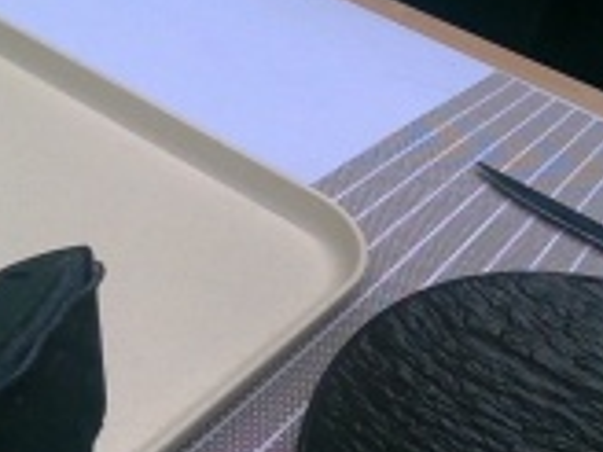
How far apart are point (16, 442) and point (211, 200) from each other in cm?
21.9

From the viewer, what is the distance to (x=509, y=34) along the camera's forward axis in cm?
180.7

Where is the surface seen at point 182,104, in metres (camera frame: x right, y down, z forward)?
(-0.052, -0.053, 0.350)

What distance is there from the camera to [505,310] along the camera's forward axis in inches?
9.64

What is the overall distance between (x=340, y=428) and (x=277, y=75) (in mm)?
239

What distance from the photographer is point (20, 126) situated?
301mm

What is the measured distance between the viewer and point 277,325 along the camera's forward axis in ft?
0.797

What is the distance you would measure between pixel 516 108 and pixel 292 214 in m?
0.192

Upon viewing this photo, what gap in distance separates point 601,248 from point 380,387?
0.535 feet

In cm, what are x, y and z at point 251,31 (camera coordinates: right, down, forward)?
(-2.6, -10.5, 43.4)

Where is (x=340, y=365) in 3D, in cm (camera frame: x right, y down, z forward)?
(1.0, 3.6, 20.5)

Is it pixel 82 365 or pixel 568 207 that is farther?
pixel 568 207

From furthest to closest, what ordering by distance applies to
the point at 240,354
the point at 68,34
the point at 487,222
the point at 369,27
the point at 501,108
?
the point at 369,27 → the point at 501,108 → the point at 68,34 → the point at 487,222 → the point at 240,354

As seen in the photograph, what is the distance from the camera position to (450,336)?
231mm

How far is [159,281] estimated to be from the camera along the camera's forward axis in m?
0.248

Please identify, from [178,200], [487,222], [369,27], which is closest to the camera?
[178,200]

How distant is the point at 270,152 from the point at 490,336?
0.439 feet

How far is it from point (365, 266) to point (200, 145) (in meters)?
0.085

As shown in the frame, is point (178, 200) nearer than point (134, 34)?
Yes

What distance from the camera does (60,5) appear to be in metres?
0.405

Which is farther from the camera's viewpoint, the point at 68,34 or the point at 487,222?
the point at 68,34

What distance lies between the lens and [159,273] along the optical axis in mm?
250

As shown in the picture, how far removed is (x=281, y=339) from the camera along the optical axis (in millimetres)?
228
